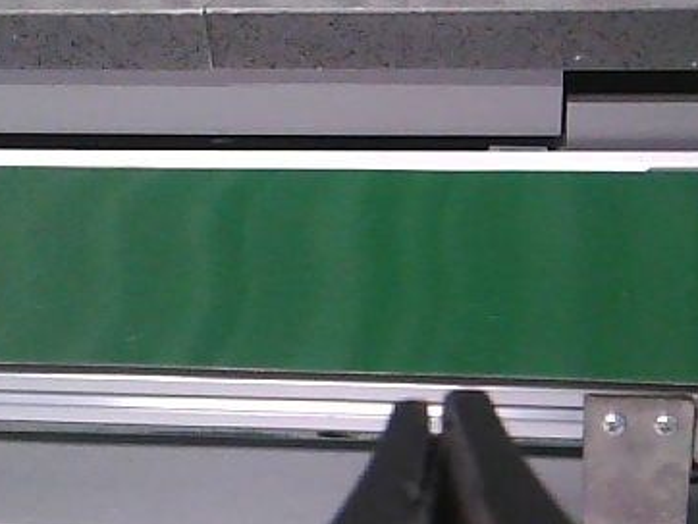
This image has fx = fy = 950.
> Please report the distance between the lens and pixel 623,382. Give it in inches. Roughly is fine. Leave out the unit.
11
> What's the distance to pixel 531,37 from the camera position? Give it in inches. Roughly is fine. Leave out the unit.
22
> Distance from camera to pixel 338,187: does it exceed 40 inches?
no
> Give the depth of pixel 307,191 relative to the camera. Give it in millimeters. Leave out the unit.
420
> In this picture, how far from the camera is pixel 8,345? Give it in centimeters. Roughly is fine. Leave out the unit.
34
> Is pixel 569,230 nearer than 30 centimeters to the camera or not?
no
